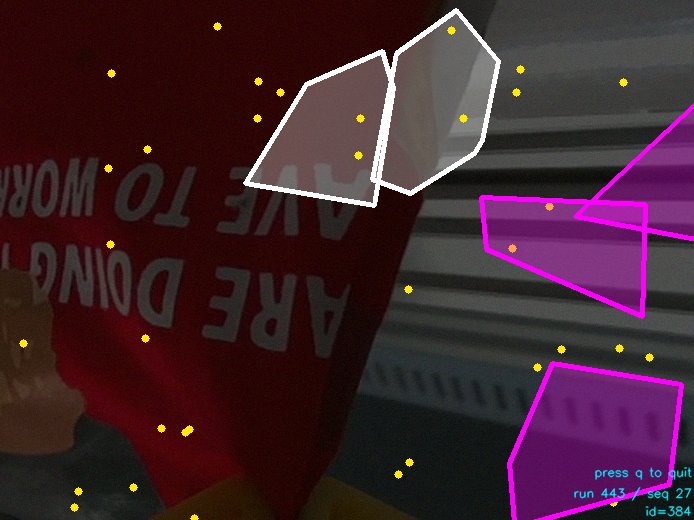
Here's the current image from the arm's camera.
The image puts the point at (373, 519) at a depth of 7.8 cm.
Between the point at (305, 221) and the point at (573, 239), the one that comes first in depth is the point at (305, 221).
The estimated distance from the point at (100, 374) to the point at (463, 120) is 18.1 cm.
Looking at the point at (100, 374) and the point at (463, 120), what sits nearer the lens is the point at (100, 374).
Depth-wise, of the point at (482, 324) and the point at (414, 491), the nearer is the point at (482, 324).
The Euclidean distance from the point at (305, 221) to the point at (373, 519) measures 3.9 cm.
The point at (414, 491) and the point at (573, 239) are 23.1 cm apart.
